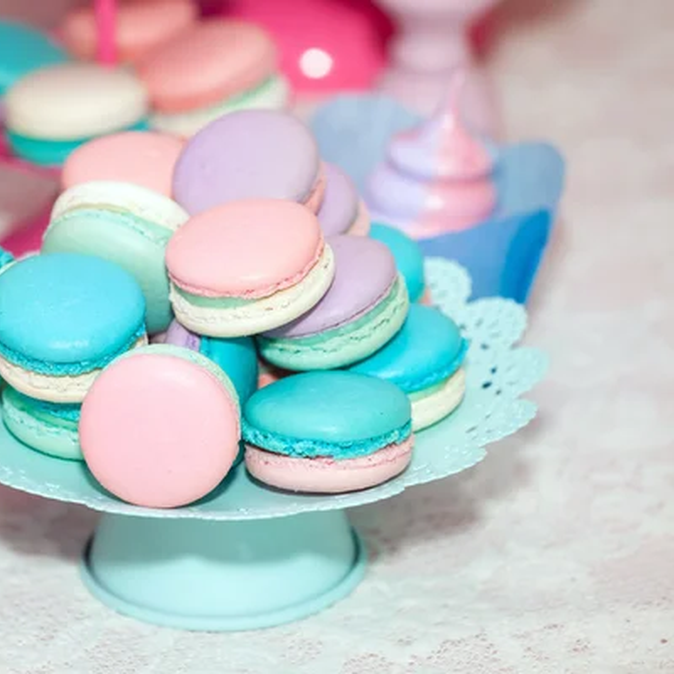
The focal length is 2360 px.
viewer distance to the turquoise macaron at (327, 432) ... 640 mm
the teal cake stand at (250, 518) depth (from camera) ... 635 mm
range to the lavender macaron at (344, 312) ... 661 mm
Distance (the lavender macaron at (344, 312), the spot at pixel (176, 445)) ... 65 mm
